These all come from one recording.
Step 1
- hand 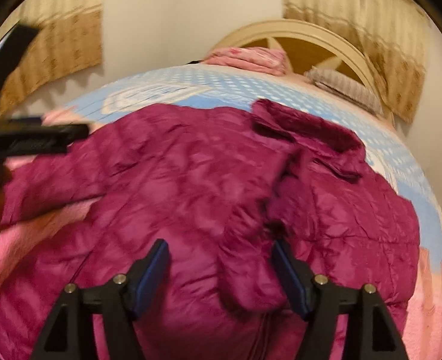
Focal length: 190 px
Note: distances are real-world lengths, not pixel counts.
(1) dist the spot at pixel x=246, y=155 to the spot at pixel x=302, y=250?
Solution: Roughly 13.2 centimetres.
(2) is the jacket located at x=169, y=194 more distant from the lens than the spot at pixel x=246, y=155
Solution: no
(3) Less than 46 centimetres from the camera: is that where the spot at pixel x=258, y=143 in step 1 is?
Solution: yes
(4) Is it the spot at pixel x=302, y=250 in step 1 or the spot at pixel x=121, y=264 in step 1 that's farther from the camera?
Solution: I'd go with the spot at pixel x=302, y=250 in step 1.
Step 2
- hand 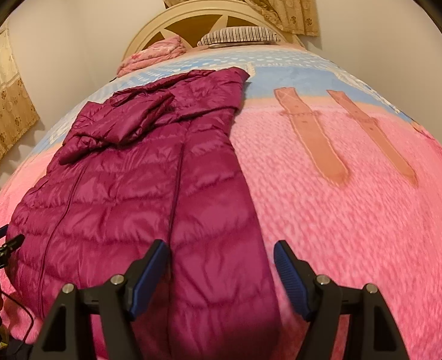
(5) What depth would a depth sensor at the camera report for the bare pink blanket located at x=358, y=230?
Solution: About 10.5 centimetres.
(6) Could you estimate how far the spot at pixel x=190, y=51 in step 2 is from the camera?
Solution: 129.4 centimetres, roughly.
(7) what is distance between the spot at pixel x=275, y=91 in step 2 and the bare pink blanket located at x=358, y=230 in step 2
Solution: Roughly 29.0 centimetres in a straight line.
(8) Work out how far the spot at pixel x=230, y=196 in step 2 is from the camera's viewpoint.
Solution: 12.7 centimetres, roughly.
